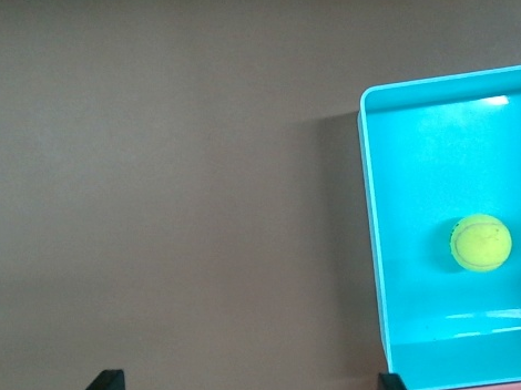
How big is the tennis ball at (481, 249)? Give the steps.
Physical span ≈ 6.5 cm
Edges: (481, 214), (481, 272)
Apparent span = 272 - 214 = 58 px
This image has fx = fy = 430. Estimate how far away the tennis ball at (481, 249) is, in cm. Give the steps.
Depth = focal length × physical span / apparent span = 430 × 6.5 / 58 = 48.2 cm
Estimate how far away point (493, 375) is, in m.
0.453
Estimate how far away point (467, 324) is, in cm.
54.0
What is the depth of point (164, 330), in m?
0.553
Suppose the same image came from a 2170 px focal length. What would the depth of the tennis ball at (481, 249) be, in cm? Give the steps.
Depth = focal length × physical span / apparent span = 2170 × 6.5 / 58 = 243.2 cm
